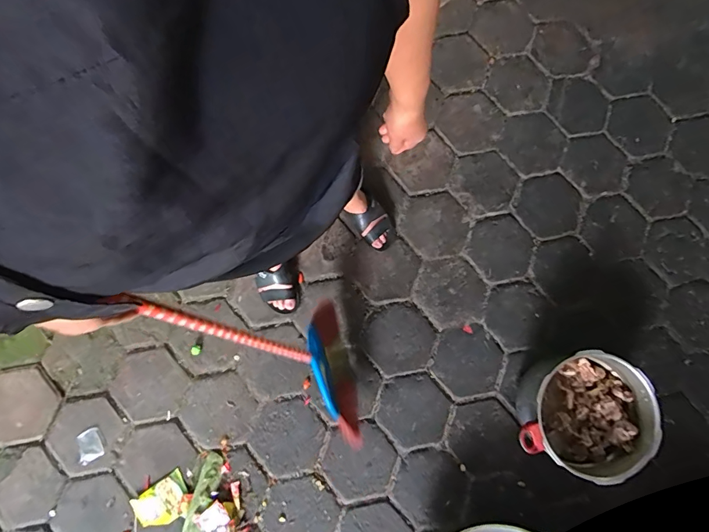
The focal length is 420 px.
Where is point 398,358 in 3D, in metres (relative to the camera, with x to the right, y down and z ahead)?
(0.125, 0.260, 1.188)

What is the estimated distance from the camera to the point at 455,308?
4.007 feet

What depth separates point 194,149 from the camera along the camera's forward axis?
18.2 cm

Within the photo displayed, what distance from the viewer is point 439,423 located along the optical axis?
115.8 cm

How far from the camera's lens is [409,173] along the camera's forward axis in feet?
4.192

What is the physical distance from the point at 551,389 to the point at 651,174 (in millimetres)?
736

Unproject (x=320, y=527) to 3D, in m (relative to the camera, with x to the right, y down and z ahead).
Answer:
(-0.088, 0.679, 1.101)

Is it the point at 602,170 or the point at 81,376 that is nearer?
the point at 81,376

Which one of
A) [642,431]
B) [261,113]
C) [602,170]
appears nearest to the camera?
[261,113]

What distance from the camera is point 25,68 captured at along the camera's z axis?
127 mm

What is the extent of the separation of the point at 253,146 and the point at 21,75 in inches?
3.55

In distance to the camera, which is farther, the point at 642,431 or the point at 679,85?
the point at 679,85

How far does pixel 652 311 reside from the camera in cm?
120.8

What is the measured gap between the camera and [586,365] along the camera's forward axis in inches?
43.62

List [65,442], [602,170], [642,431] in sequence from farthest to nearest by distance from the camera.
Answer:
1. [602,170]
2. [65,442]
3. [642,431]

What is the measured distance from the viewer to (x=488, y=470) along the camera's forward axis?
3.717 feet

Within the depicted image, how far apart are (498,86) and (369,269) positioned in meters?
0.718

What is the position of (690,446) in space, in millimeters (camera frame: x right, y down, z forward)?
(909, 489, 1147)

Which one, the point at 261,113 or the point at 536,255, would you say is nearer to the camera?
the point at 261,113

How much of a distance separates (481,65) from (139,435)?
1492mm

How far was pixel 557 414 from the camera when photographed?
3.619 feet

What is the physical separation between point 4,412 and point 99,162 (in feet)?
4.506

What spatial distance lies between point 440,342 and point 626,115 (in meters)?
0.957
